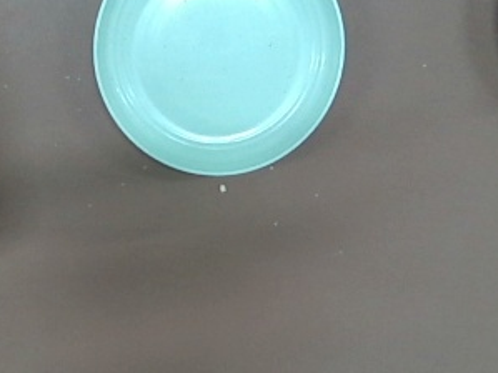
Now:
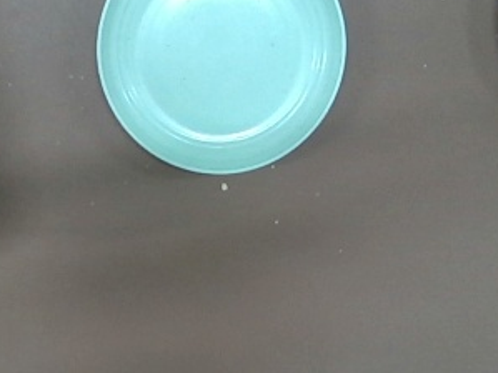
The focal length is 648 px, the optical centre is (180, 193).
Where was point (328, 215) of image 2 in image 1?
[328, 216]
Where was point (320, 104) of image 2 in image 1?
[319, 104]
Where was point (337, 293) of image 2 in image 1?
[336, 295]
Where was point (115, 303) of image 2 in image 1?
[113, 306]
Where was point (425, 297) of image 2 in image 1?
[425, 298]
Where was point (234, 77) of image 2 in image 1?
[231, 78]
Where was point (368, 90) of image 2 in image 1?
[368, 91]
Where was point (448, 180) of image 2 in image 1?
[448, 181]
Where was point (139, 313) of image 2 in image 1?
[137, 316]
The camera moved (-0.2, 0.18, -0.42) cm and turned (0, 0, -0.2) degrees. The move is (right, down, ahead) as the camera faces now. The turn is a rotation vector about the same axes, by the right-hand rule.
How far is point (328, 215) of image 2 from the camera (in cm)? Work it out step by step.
In image 1: (328, 216)
Lens distortion: small
With the camera's turn undone = (328, 216) rotated by (0, 0, 0.2) degrees = (328, 217)
Parallax in y = 217 − 215 = 2 px, too small to triangulate
Depth by eye ≈ 57.9 cm
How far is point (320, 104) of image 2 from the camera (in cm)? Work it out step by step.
In image 1: (319, 104)
Lens distortion: small
With the camera's turn undone = (319, 104) rotated by (0, 0, 0.2) degrees = (319, 104)
Parallax in x = 319 − 320 = -1 px, too small to triangulate
Depth by eye ≈ 53.2 cm
